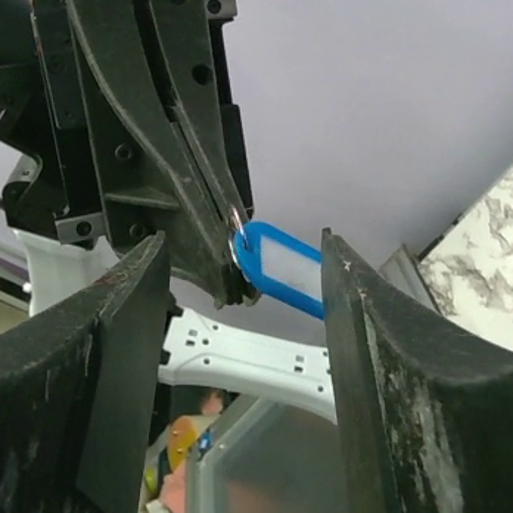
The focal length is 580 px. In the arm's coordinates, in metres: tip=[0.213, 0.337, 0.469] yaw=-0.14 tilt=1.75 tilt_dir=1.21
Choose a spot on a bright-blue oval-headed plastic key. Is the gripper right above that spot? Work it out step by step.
Bright-blue oval-headed plastic key: pixel (279, 264)
Spot straight below the gripper: (255, 255)
Offset right in the image ≈ 0.003 m
Offset up in the image ≈ -0.002 m
Image right, in the arm's axes = (cos(yaw), sin(yaw)) = (cos(-0.14), sin(-0.14)) = (0.990, -0.140)
Image up, in the arm's axes = (-sin(yaw), cos(yaw)) = (0.140, 0.990)
Move = offset right × image right + offset up × image up = 0.003 × (0.990, -0.140) + (-0.002) × (0.140, 0.990) = (0.003, -0.002) m
Goal = tip + move = (0.213, 0.337) + (0.003, -0.002) = (0.216, 0.335) m
Distance to move = √(0.003² + (-0.002)²) = 0.004 m
Lined up (within 0.02 m)? 0.004 < 0.02, so yes
